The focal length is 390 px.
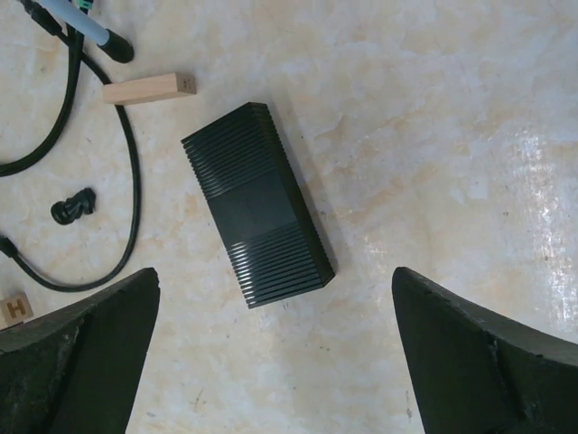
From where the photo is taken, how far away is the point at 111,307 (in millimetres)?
105

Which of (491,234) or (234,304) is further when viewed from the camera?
(234,304)

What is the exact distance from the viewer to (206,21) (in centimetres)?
30.1

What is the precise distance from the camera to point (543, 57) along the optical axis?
228 millimetres

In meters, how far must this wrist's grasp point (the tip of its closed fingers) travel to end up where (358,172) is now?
0.151

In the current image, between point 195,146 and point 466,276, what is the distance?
0.215 m

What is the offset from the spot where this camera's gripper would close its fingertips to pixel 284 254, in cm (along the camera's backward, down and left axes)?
(-13.2, 0.5, -0.2)

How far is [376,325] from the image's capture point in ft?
0.960

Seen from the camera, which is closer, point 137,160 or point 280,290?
point 280,290

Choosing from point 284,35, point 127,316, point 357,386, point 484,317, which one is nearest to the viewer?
point 484,317

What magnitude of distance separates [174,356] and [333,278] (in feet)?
0.615

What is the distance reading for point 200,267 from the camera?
1.126ft

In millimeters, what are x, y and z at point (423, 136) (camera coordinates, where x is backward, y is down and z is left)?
(-259, -53, -89)

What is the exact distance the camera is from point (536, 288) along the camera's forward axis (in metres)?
0.249

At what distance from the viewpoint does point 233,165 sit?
0.937ft

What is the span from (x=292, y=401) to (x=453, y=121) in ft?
0.838

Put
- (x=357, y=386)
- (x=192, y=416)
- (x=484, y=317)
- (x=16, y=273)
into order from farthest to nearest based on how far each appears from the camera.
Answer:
(x=16, y=273) → (x=192, y=416) → (x=357, y=386) → (x=484, y=317)

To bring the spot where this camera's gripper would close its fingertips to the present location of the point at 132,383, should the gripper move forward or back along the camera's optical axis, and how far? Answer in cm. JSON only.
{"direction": "back", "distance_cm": 2.8}

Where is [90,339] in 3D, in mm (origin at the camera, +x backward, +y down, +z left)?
(-94, 30, 48)

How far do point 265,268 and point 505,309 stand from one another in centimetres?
16.6

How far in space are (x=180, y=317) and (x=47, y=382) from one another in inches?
11.67

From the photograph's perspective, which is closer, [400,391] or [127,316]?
[127,316]

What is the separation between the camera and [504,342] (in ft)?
0.261

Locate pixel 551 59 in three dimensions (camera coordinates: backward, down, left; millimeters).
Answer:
(-226, -92, -152)

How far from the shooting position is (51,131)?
0.382 metres

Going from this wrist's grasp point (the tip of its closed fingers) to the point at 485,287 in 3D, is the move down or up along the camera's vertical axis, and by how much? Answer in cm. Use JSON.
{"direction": "down", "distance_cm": 2.6}

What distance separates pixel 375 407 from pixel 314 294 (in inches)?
3.95
